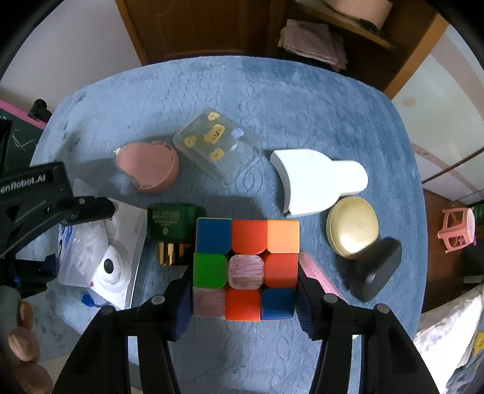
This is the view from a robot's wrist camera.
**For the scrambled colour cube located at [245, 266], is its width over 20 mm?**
Yes.

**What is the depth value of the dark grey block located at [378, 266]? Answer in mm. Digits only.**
110

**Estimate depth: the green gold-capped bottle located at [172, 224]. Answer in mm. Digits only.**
109

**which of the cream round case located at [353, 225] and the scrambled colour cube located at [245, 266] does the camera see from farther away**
cream round case

